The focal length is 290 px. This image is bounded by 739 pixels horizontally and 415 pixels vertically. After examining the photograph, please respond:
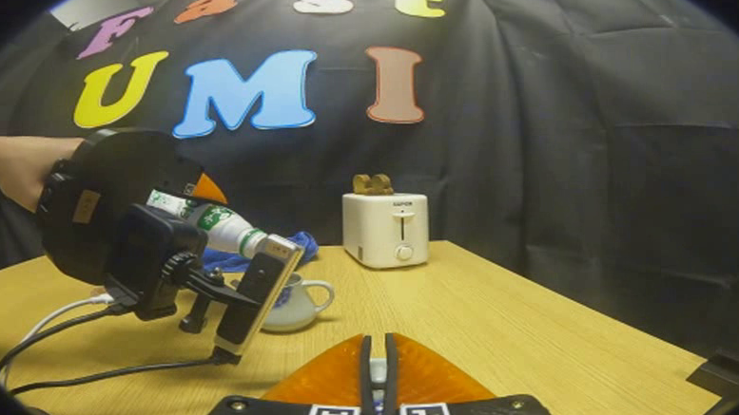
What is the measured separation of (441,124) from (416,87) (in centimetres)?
13.6

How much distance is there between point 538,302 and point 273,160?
0.650 metres

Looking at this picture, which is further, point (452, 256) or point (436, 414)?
point (452, 256)

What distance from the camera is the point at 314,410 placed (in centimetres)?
5.9

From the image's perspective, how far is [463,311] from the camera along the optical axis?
338mm

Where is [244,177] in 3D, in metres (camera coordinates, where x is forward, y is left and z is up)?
(0.665, 0.306, 0.093)

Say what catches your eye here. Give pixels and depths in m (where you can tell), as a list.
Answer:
- white toaster (385, 229): 0.527 m
- blue cloth (307, 242)
- bottle (214, 225)
- teapot lid (378, 370): 0.094 m
- wooden table (555, 334): 0.244 m

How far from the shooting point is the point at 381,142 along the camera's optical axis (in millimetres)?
714

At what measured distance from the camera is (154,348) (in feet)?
0.682

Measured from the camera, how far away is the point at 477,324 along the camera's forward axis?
299 millimetres

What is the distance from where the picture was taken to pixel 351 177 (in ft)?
2.343

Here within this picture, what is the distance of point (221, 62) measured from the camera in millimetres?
600

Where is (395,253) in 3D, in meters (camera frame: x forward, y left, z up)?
(0.535, -0.048, -0.096)

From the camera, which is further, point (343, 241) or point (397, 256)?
point (343, 241)

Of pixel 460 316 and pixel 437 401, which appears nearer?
pixel 437 401

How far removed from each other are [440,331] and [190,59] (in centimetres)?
94.1

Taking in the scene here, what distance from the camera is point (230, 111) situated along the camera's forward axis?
0.631 m

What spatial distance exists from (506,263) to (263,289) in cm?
61.4
